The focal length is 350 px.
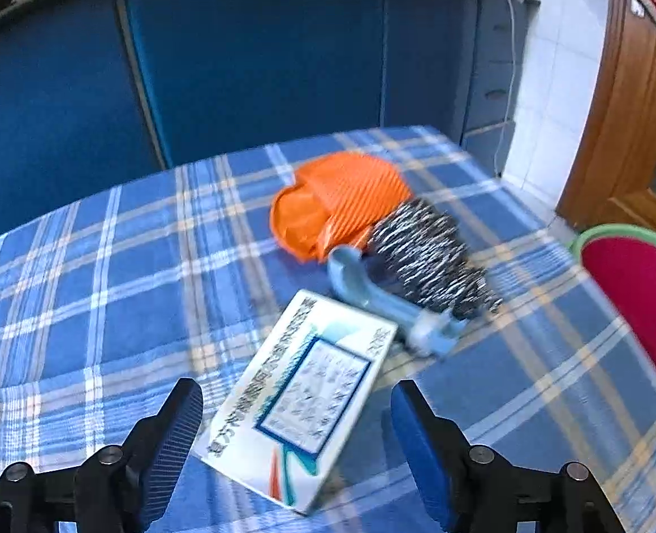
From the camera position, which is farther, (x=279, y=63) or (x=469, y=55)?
(x=469, y=55)

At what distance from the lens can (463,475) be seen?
0.222ft

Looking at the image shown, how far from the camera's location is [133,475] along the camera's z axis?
0.198ft

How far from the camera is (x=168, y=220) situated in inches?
9.48

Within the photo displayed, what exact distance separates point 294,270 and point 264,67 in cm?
43.4

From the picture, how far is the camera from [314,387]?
0.13m

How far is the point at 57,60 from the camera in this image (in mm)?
278

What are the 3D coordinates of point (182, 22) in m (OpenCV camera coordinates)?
(-0.186, -0.338, 0.358)

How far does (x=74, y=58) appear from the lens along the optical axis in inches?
11.55

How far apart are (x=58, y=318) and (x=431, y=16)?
2.810 feet

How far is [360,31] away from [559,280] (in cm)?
57.6

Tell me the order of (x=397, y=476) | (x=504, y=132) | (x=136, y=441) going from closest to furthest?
(x=136, y=441) < (x=397, y=476) < (x=504, y=132)

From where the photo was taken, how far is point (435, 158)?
29.4cm

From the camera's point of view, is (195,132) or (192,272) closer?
(192,272)

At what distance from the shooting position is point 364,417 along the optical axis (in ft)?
0.46

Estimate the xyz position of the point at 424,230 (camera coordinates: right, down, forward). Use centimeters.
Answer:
(4.6, -1.8, 16.0)

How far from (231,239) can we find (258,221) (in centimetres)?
2.3
